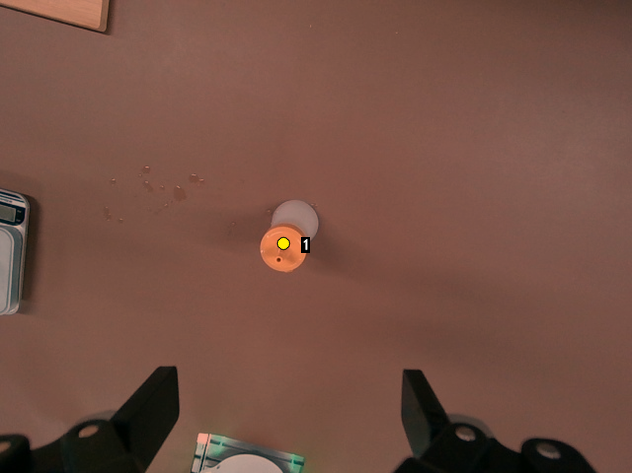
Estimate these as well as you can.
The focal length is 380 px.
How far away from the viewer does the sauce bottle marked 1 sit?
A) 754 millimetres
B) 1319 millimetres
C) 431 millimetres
C
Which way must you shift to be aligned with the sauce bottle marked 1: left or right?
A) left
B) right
A
